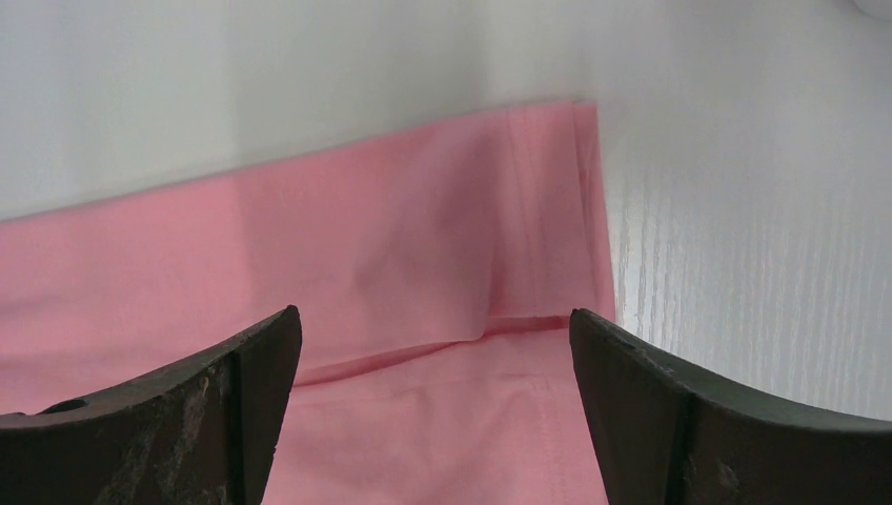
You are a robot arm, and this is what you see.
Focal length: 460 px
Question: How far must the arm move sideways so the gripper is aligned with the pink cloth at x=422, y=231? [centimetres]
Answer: Roughly 0.6 centimetres left for the pink cloth at x=422, y=231.

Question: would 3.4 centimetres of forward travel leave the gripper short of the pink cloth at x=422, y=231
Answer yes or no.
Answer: yes

